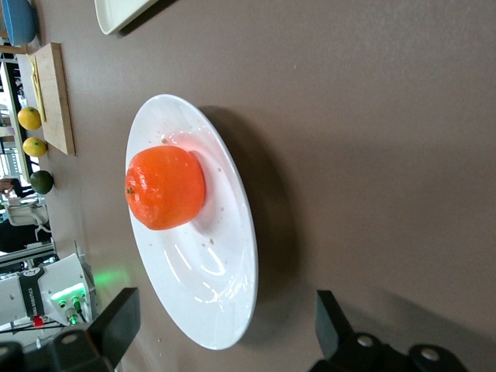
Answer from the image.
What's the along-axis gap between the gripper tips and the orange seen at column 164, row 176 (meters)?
0.091 m
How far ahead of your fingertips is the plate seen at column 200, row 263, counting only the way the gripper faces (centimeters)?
14.0 cm
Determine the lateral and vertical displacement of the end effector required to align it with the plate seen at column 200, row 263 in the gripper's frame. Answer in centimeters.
left by 3.9 cm; down by 3.4 cm
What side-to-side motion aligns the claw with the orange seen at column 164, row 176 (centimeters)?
left by 5.8 cm
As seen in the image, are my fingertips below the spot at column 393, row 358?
no
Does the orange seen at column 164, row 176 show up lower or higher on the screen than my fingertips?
higher
